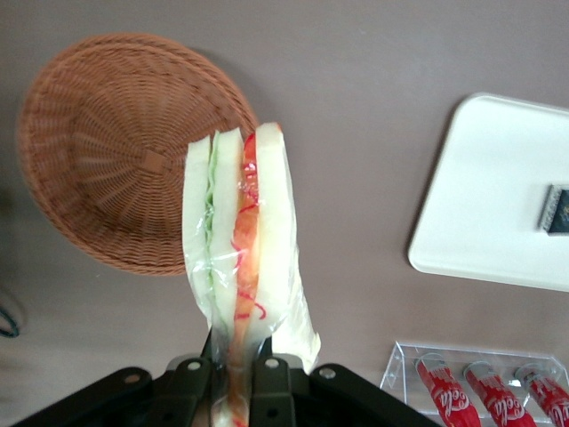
The distance between the lens and the triangular wrapped sandwich at (239,240) is 0.129 metres.
Point (140,174) is at a depth of 0.452 metres.
From the lens, point (49,288) is about 0.531 metres away.
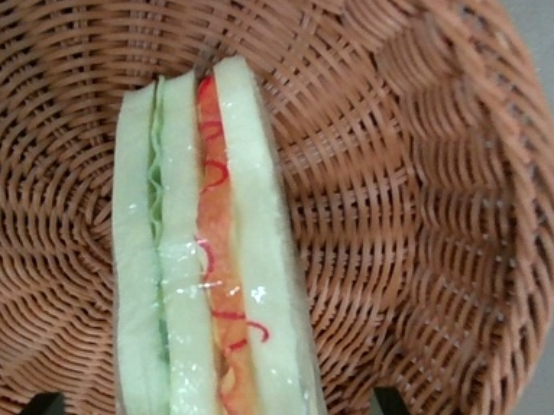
The distance between the lens and the basket at (437,112) is 0.180 metres.
The sandwich at (213,313) is at a depth of 0.153 metres.
From the lens, point (307,206) is about 0.212 metres away.
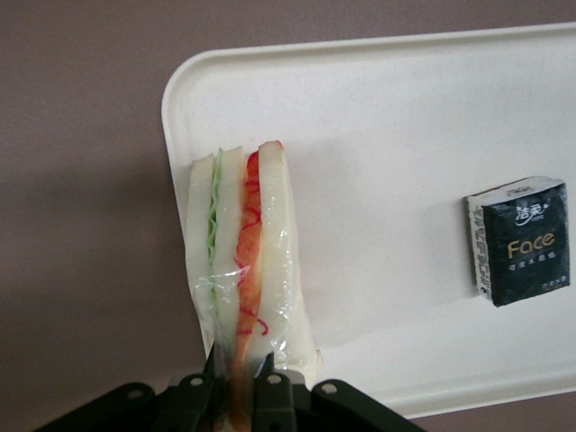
The distance between the lens and the tray at (405,135) is 0.222 metres.
The sandwich at (243,261) is at a depth of 0.130 metres.
From the lens, point (537,94) is about 0.224 metres away.
